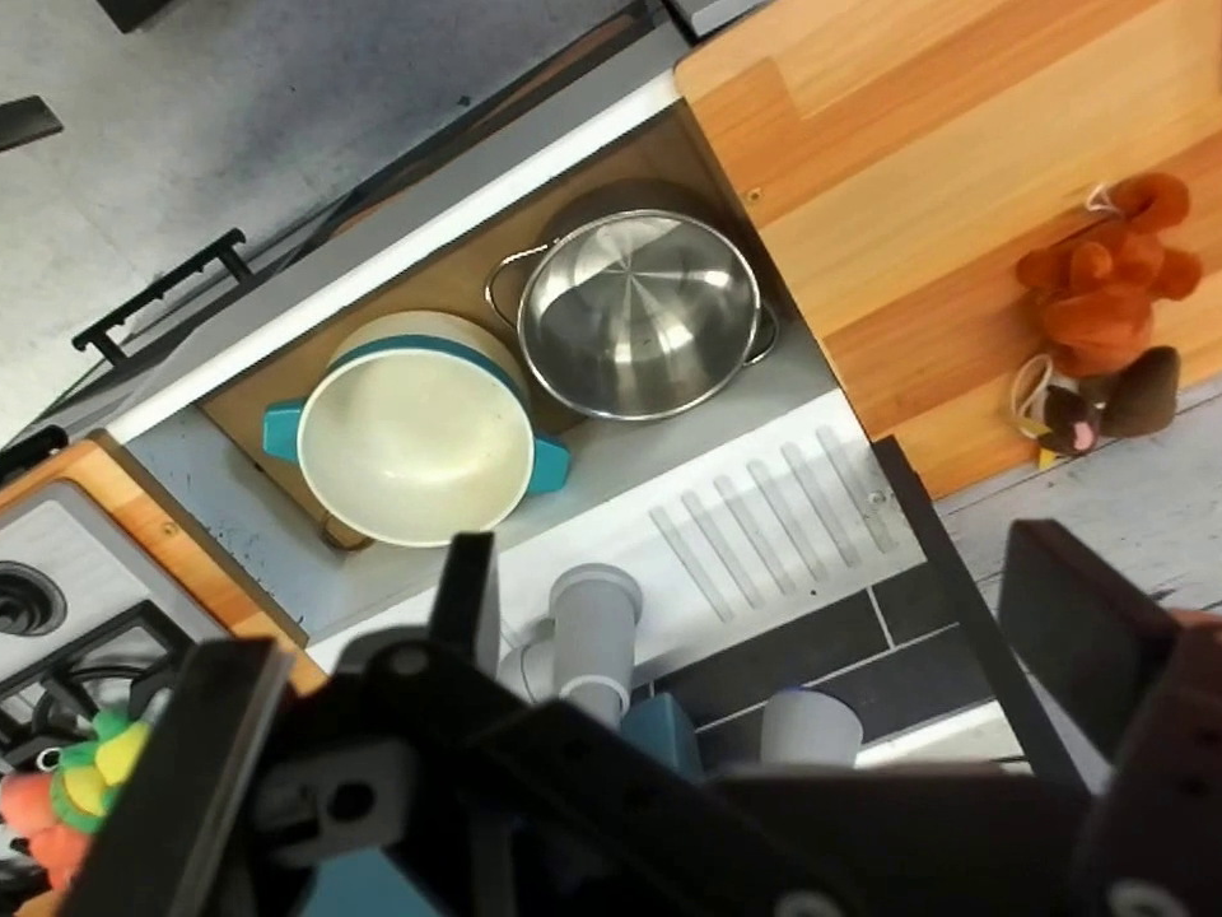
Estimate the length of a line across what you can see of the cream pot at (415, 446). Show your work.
Physical size: about 13.3 cm
Edges: (311, 490), (522, 376)
Size in the image = sqrt((522 - 311)^2 + (490 - 376)^2) = 240 px
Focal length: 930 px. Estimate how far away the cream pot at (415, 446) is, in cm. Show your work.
Depth = focal length * physical size / size in the image = 930 * 13.3 / 240 = 51.5 cm
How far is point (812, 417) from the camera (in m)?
0.449
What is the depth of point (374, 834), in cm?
10.1
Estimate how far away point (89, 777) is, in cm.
50.6
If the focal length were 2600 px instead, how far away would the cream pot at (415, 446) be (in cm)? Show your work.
Depth = focal length * physical size / size in the image = 2600 * 13.3 / 240 = 144.1 cm
